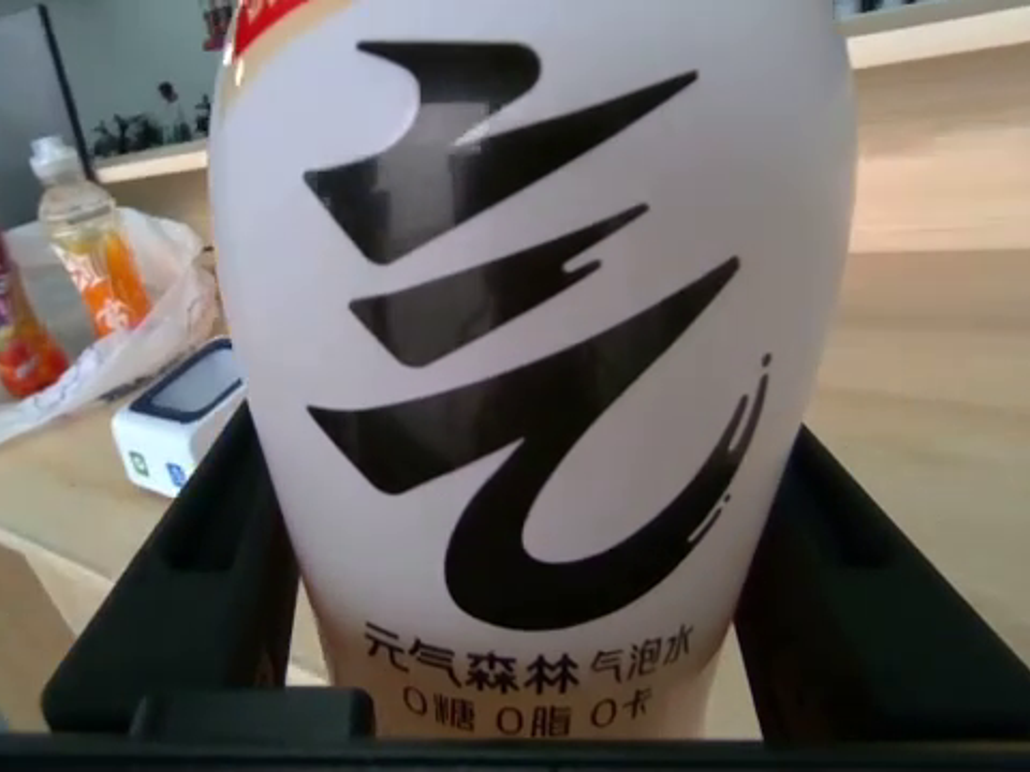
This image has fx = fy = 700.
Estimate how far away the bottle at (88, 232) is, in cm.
65.1
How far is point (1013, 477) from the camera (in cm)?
30.9
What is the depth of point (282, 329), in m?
0.068
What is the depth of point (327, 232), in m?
0.061
